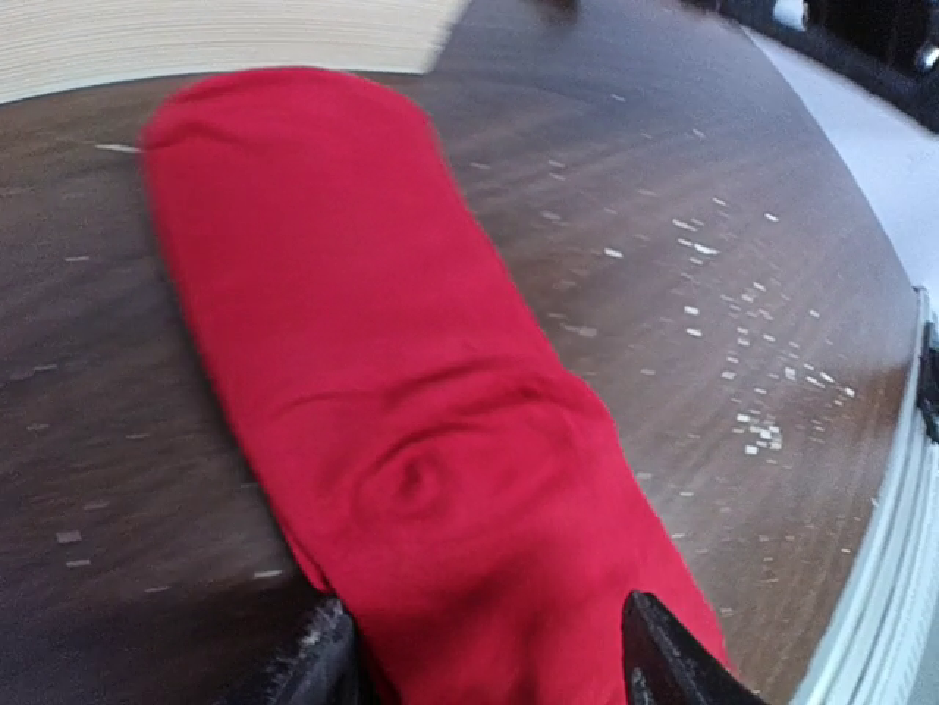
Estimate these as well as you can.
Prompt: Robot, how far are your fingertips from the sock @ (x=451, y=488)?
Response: 31 millimetres

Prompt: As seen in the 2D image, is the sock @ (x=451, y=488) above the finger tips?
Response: yes

